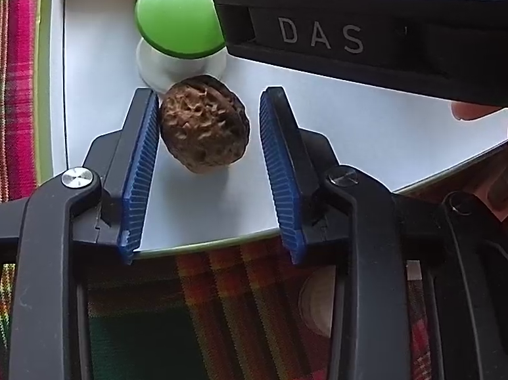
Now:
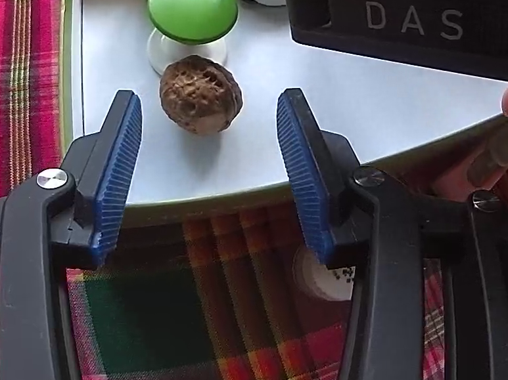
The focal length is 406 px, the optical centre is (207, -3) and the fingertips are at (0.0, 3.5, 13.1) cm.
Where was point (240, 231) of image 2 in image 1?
[241, 266]
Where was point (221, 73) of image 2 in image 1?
[222, 94]
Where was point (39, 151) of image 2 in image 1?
[16, 176]
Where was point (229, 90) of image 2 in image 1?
[233, 113]
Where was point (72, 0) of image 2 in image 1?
[51, 4]
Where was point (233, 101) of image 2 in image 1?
[240, 127]
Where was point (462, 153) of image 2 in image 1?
[478, 176]
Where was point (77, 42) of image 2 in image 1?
[56, 52]
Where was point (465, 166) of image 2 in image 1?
[484, 190]
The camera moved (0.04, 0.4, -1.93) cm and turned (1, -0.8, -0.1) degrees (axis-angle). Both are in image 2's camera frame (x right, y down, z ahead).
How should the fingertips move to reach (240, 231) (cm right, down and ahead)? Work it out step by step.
Same point in image 1: (241, 266)
Lens distortion: too large to triangulate
Depth by eye ≈ 12.5 cm
Right of the camera ≈ 1.2 cm
Down from the camera ≈ 8.2 cm
From the fingertips = (right, down, depth) − fingertips = (1.2, 8.2, 12.5) − (0.0, 3.5, 13.1) = (1.2, 4.7, -0.6) cm
Between the fingers? no
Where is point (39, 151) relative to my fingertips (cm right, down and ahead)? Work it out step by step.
Same point in image 1: (16, 176)
Lens distortion: too large to triangulate
Depth by eye ≈ 13.6 cm
Right of the camera ≈ -6.4 cm
Down from the camera ≈ 5.9 cm
From the fingertips = (right, down, depth) − fingertips = (-6.4, 5.9, 13.6) − (0.0, 3.5, 13.1) = (-6.4, 2.4, 0.5) cm
Between the fingers? no
